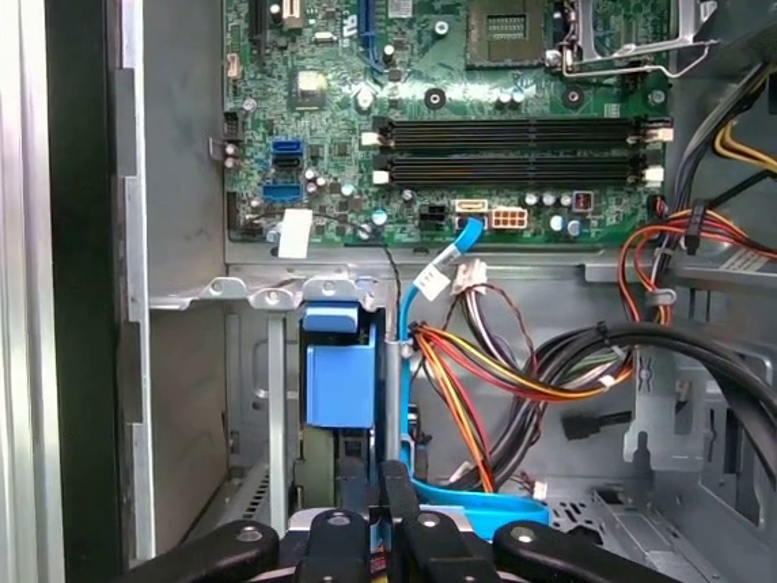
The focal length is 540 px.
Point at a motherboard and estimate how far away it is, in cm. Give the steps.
Position in the image: (406, 98)
Edges: (226, 95), (669, 95)
Size in the image = 669 - 226 = 443 px
Physical size ≈ 24.3 cm
Distance = focal length × physical size / size in the image = 540 × 24.3 / 443 = 29.6 cm
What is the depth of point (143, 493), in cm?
16.8
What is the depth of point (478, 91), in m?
0.29
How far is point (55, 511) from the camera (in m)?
0.35
